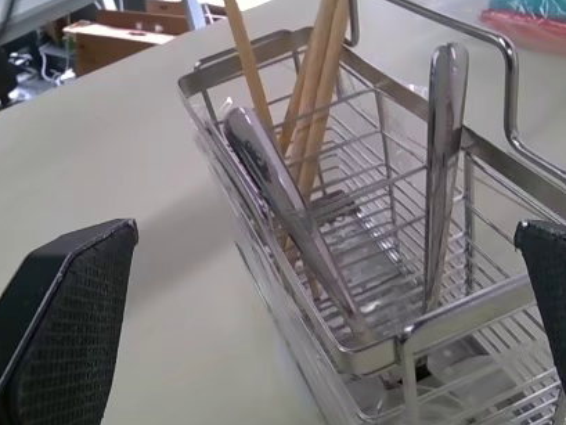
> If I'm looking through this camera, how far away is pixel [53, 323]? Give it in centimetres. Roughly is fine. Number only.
7
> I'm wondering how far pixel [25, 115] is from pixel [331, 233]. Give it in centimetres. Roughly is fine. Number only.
50
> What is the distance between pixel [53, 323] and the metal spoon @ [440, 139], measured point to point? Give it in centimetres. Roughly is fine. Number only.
15
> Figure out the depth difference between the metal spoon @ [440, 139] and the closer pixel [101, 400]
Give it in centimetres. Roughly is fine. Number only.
10
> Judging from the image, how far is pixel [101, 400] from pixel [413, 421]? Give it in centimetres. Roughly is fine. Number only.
11
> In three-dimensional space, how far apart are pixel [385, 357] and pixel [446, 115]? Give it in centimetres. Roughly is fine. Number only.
8
